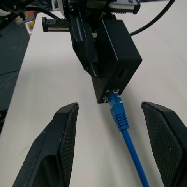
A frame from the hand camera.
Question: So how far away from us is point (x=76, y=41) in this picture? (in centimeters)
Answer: Depth: 13.0 cm.

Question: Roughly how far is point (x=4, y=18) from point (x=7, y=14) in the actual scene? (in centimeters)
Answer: approx 1.2 cm

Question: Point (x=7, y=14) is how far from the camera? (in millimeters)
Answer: Looks like 234 mm.

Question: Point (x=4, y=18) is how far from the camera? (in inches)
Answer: Approximately 9.5 in.

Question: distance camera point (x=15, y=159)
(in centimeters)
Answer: Approximately 21.9 cm.

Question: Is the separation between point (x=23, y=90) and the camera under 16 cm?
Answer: No.

